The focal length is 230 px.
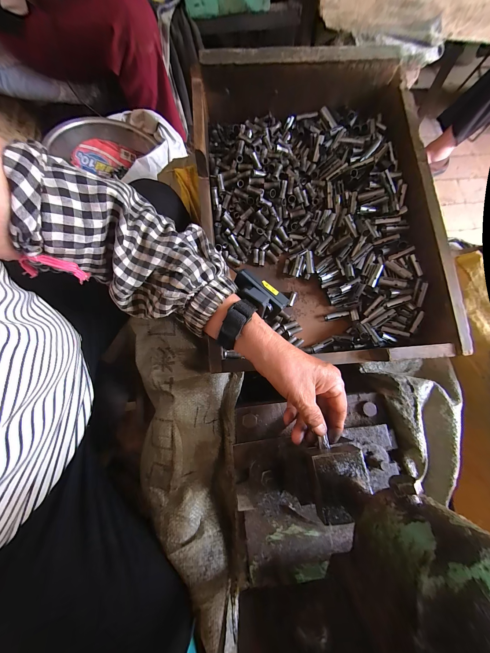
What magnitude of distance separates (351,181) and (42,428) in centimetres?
53.5

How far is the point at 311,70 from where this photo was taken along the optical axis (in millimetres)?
351

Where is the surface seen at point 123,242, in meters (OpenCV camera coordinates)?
(-0.122, -0.084, 0.234)

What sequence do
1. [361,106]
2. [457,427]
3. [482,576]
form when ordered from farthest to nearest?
[361,106] > [457,427] > [482,576]

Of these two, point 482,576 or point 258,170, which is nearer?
point 482,576

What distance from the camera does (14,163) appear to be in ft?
0.55

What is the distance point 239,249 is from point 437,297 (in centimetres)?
29.8

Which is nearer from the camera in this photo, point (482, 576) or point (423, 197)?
point (482, 576)

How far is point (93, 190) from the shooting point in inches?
8.13

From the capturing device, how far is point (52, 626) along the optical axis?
24.5 centimetres

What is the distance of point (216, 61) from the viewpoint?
335mm

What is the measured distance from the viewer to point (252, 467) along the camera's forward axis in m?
0.29

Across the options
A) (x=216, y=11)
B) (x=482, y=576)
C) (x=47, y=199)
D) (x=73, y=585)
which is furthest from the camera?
(x=216, y=11)

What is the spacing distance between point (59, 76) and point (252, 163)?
0.82 meters

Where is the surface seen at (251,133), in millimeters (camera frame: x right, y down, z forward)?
(10, -325, 392)

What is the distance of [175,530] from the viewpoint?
0.993 feet

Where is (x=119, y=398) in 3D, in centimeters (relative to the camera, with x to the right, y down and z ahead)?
(-31.9, 18.2, 58.9)

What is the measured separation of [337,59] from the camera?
340mm

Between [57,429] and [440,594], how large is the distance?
329 millimetres

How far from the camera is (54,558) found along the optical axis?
262mm

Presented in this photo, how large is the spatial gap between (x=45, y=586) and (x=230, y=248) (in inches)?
18.80

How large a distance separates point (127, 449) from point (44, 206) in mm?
684
